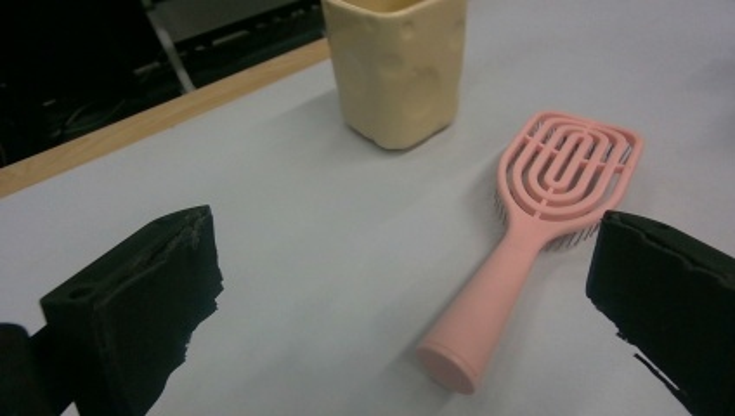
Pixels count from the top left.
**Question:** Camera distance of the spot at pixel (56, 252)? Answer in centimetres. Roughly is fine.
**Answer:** about 27 centimetres

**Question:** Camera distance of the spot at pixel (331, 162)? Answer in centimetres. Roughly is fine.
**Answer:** about 31 centimetres

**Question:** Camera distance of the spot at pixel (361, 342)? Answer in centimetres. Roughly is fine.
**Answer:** about 21 centimetres

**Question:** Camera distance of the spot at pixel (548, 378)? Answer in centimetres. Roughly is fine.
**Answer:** about 18 centimetres

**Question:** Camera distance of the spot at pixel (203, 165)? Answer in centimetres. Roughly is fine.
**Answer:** about 33 centimetres

